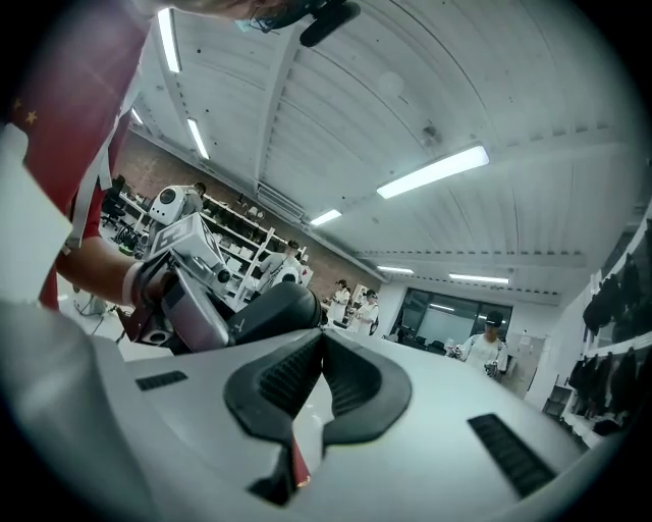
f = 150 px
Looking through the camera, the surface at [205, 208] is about 311.9 centimeters away.
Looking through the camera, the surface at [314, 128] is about 164.6 centimeters away.
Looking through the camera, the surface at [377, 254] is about 455.4 centimeters away.
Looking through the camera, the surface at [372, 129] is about 135.9 centimeters away.
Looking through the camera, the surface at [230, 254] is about 348.8 centimeters away.
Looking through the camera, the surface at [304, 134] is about 178.1 centimeters away.
